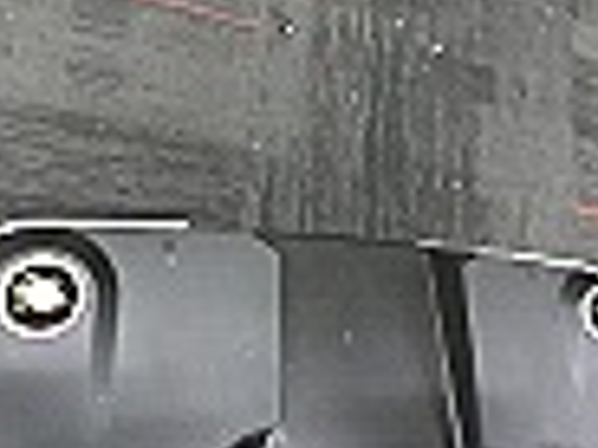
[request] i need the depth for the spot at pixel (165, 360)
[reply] Roughly 16.8in from the viewpoint.
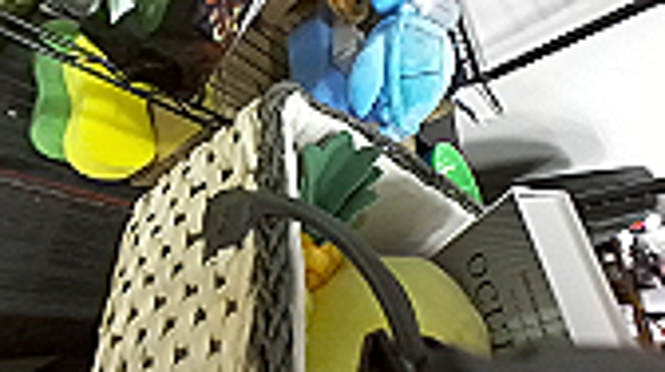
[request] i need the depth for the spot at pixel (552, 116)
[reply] Roughly 43.5in from the viewpoint.
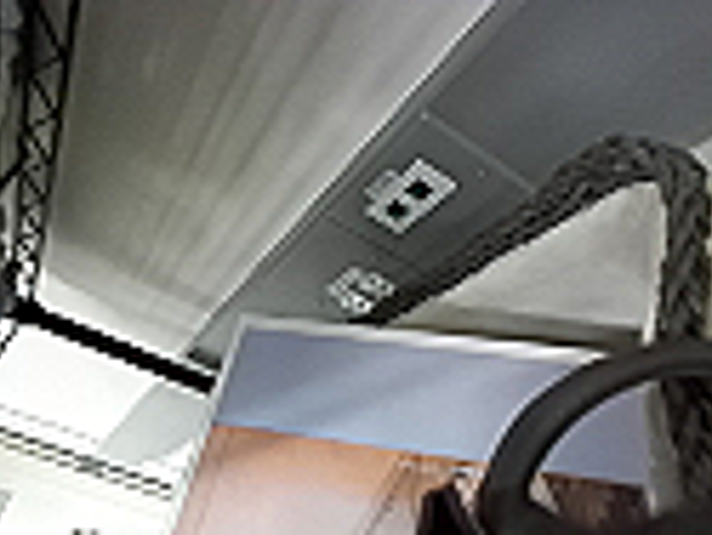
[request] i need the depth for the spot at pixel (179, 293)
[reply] Roughly 25.3in from the viewpoint.
